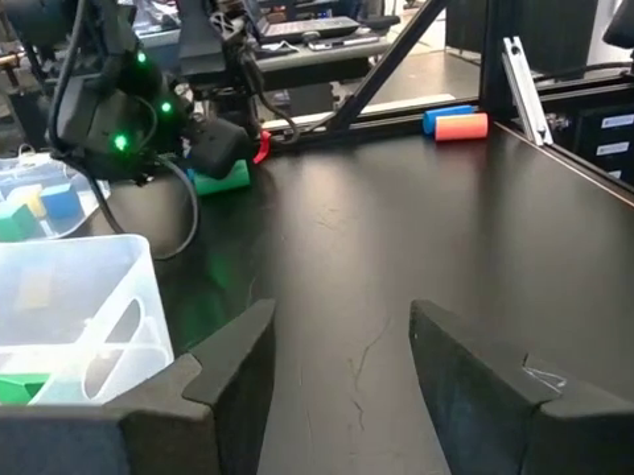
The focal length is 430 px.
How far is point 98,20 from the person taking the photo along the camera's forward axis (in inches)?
11.98

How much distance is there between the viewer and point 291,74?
0.923 meters

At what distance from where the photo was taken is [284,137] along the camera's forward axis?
584mm

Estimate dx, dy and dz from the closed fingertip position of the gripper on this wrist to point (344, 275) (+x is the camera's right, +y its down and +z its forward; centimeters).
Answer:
(1.3, 0.9, 22.0)

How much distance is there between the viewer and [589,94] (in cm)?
59.4

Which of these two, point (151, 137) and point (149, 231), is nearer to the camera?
point (151, 137)

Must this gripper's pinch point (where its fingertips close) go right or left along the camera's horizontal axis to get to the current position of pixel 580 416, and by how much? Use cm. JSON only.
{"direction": "right", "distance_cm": 2.4}

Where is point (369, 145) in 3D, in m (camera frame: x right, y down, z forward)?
(0.067, -0.120, 0.562)

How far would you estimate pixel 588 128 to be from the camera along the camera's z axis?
0.607 metres

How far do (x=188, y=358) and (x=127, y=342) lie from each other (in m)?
0.176

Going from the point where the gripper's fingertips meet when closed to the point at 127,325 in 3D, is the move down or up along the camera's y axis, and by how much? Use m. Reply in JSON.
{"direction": "down", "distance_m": 0.027}

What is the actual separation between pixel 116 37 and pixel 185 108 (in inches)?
4.51

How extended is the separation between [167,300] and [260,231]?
0.111m

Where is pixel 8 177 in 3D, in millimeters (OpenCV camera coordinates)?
(-328, -64, 444)

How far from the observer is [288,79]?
0.927 metres

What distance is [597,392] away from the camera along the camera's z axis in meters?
0.063

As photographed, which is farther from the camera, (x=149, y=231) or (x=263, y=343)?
(x=149, y=231)

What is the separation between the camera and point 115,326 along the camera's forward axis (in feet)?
0.703

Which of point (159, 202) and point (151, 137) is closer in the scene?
point (151, 137)

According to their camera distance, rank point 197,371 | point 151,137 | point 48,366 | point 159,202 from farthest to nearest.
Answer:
point 159,202
point 151,137
point 48,366
point 197,371

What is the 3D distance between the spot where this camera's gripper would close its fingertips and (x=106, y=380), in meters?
0.148

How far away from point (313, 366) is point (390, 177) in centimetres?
27.3

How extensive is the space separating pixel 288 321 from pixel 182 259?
0.136 m

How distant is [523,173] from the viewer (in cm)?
44.5

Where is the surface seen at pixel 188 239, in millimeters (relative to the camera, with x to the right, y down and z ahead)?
(-120, 2, 395)

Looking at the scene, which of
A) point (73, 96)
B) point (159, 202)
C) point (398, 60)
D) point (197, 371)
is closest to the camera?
point (197, 371)

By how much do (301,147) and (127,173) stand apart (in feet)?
0.901
